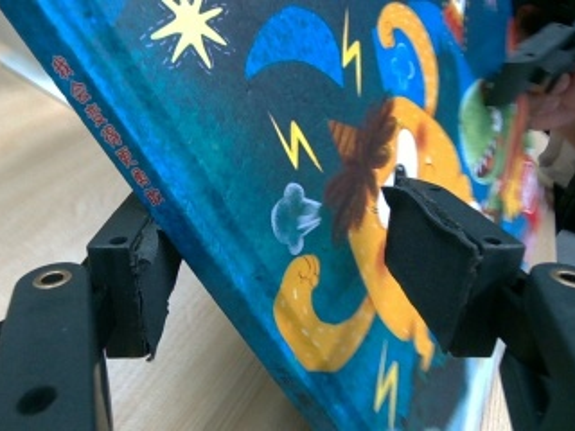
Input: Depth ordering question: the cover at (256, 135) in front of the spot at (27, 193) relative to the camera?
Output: Yes
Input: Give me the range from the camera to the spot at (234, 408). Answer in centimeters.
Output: Approximately 17 cm
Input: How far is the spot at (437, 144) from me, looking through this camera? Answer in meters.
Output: Approximately 0.15 m
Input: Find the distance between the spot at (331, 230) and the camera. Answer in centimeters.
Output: Approximately 10 cm
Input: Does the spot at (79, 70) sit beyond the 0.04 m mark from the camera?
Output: Yes
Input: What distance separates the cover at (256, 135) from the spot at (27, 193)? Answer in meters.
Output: Approximately 0.20 m
